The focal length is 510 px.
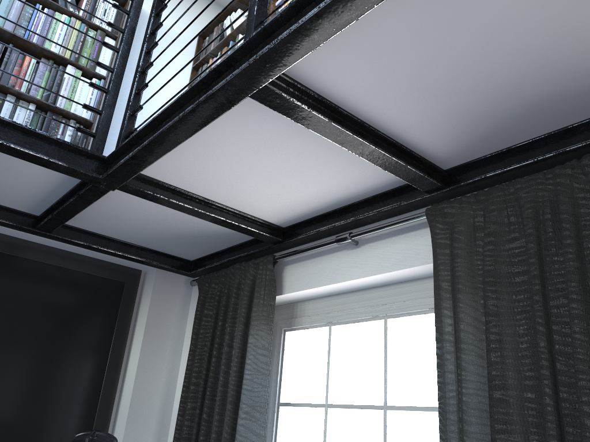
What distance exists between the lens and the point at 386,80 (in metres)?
1.37

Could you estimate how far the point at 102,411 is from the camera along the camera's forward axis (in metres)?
2.67

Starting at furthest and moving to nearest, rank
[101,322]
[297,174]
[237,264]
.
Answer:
[101,322]
[237,264]
[297,174]

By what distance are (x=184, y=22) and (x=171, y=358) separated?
228 cm

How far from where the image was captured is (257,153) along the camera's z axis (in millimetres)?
1787

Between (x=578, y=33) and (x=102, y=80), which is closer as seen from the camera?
(x=578, y=33)

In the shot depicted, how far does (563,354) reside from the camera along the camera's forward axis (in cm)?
129

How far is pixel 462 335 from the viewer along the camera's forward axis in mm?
1479

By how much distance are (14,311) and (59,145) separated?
115 cm

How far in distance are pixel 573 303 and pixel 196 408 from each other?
1.77m

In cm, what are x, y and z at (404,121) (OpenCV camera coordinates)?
(33, -24, 154)

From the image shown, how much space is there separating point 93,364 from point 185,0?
251 centimetres

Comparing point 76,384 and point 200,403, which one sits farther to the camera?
point 76,384

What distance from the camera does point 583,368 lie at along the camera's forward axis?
1.21m

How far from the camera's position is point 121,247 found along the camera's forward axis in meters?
2.81

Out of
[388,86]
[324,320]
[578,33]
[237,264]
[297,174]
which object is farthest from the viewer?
[237,264]

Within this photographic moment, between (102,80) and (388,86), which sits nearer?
(388,86)

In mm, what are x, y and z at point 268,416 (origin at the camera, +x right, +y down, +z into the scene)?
(-122, 1011, 2383)

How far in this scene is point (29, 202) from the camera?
7.84ft

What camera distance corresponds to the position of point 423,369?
1.85 metres

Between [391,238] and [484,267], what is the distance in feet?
1.69

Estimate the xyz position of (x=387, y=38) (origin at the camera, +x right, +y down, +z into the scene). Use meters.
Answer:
(0.22, -0.39, 1.22)

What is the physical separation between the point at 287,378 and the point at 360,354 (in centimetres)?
47
